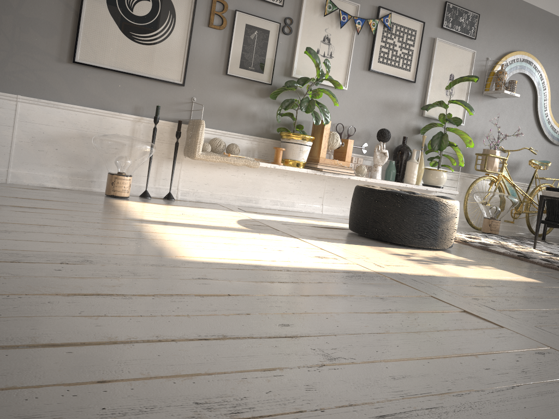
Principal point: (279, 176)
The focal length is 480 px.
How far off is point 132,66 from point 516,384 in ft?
10.6

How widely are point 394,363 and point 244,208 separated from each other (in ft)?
9.17

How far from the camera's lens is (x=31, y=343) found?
3.04ft

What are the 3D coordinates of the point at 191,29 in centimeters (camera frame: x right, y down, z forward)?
(-68, -114, 374)

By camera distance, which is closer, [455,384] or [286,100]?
[455,384]

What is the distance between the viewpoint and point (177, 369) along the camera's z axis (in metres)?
0.92

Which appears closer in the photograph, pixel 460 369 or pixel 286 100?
pixel 460 369

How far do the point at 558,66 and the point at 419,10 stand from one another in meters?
2.27

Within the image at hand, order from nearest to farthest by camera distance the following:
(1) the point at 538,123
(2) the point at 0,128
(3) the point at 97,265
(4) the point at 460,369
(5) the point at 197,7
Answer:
(4) the point at 460,369 < (3) the point at 97,265 < (2) the point at 0,128 < (5) the point at 197,7 < (1) the point at 538,123

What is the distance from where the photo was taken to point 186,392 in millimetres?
837

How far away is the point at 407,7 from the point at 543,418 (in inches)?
173

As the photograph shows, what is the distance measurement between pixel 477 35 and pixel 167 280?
4.79 m

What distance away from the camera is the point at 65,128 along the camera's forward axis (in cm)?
343

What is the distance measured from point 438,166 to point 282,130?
176cm

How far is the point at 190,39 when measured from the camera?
12.3ft

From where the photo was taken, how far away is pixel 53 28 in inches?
131

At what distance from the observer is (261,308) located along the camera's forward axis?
1365 mm

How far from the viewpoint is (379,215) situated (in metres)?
3.10

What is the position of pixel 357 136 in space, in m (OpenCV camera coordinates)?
(0.74, -0.38, 4.59)

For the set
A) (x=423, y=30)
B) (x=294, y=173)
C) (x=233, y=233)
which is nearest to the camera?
(x=233, y=233)

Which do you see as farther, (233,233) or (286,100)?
(286,100)

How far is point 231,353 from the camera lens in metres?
1.03

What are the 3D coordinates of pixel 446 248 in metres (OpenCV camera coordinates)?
(1.09, 0.47, 3.15)
